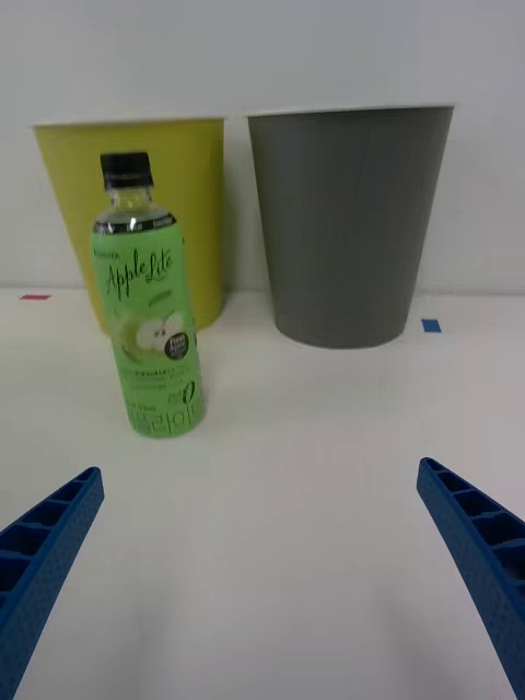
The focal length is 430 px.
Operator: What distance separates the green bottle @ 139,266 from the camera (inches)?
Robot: 10.7 inches
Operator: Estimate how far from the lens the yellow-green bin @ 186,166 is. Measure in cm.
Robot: 41.2 centimeters
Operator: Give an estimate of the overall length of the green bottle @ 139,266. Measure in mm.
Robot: 203 millimeters
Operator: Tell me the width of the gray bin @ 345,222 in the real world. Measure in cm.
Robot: 16.3 centimeters
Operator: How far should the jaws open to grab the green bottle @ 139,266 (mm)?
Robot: 58 millimeters
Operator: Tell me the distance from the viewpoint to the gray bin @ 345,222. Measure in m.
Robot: 0.389 meters
